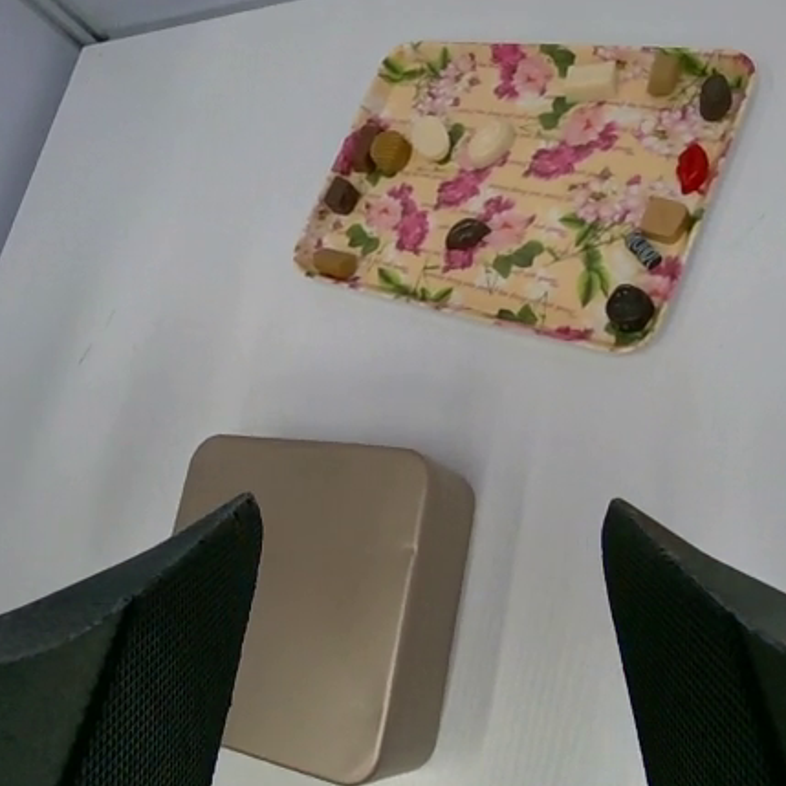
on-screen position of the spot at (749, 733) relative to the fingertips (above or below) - below
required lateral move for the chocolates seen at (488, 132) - right
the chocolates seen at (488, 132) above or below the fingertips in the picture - above
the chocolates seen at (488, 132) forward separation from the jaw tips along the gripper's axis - 41.1 cm
